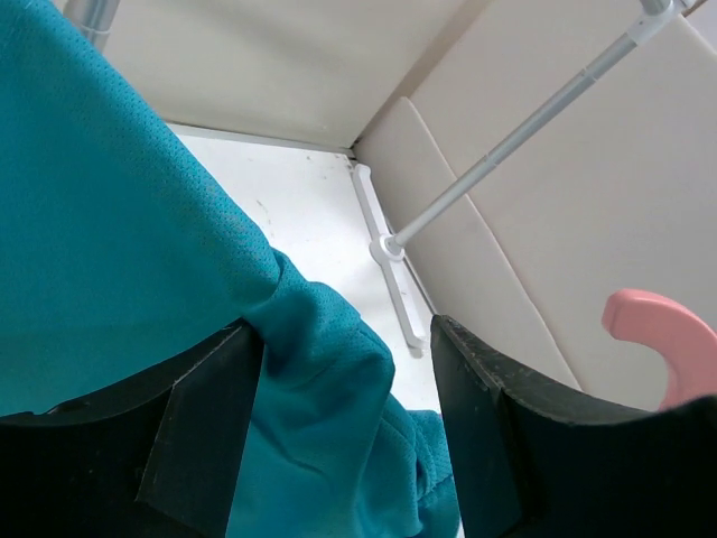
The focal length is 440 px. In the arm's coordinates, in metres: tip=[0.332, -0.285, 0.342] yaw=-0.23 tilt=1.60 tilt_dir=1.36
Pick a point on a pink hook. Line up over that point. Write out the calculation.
Pink hook: pixel (661, 336)
Going straight down, the gripper lands at: (344, 322)
Offset right in the picture: about 0.070 m
Offset up in the picture: about -0.013 m
Picture right, in the arm's axes = (cos(yaw), sin(yaw)) = (cos(-0.23), sin(-0.23)) = (0.974, -0.228)
Picture up, in the arm's axes = (-sin(yaw), cos(yaw)) = (0.228, 0.974)
Move = offset right * picture right + offset up * picture up = 0.070 * (0.974, -0.228) + (-0.013) * (0.228, 0.974) = (0.065, -0.029) m
New position = tip + move = (0.332, -0.285) + (0.065, -0.029) = (0.397, -0.314) m
Length of the move = sqrt(0.065^2 + (-0.029)^2) = 0.071 m
Lined up to begin with (within 0.02 m)? 0.071 >= 0.02, so no
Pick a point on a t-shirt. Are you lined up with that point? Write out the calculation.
T-shirt: pixel (325, 426)
Going straight down, the gripper lands at: (344, 322)
Offset right in the picture: about 0.008 m, after correcting for the viewing angle (in raw pixels, the point is left of the landing spot)
Offset up in the picture: about -0.028 m
Picture right, in the arm's axes = (cos(yaw), sin(yaw)) = (cos(-0.23), sin(-0.23)) = (0.974, -0.228)
Picture up, in the arm's axes = (-sin(yaw), cos(yaw)) = (0.228, 0.974)
Move = offset right * picture right + offset up * picture up = 0.008 * (0.974, -0.228) + (-0.028) * (0.228, 0.974) = (0.001, -0.029) m
New position = tip + move = (0.332, -0.285) + (0.001, -0.029) = (0.333, -0.314) m
Length of the move = sqrt(0.001^2 + (-0.029)^2) = 0.029 m
Lined up (within 0.02 m)? 0.029 >= 0.02, so no
